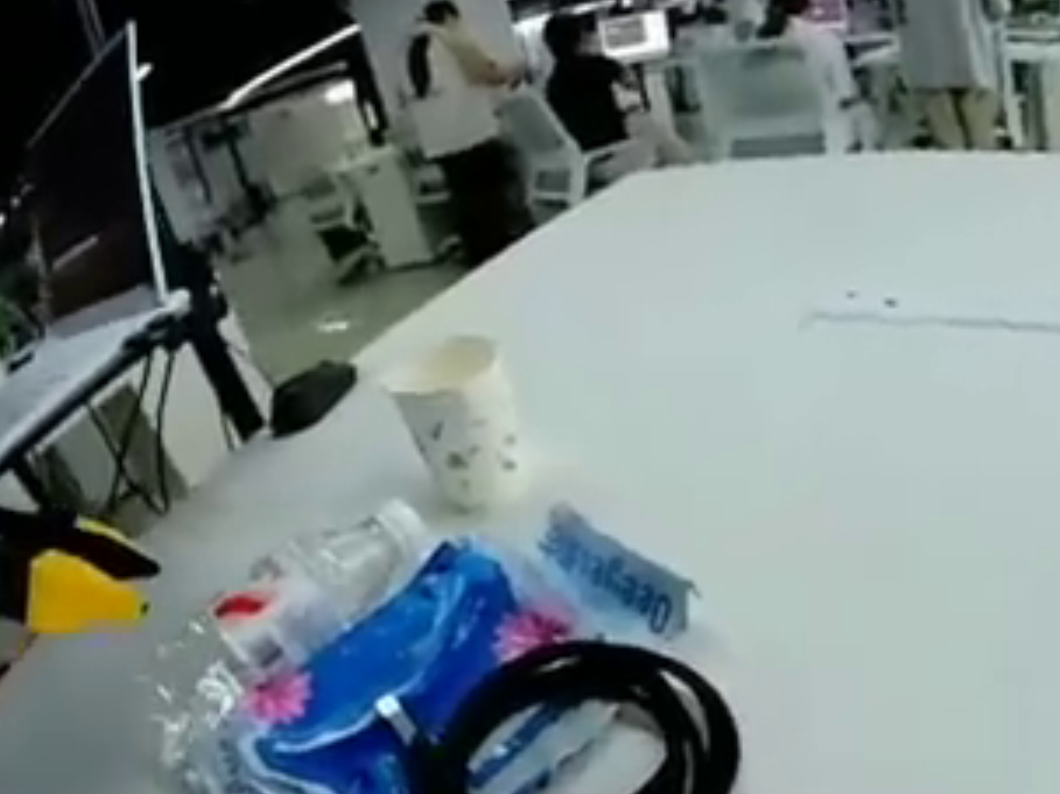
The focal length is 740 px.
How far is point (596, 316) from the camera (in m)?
0.616
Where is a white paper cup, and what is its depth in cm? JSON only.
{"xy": [456, 400], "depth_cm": 36.4}
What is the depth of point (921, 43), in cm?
215.3
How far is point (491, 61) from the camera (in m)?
2.750
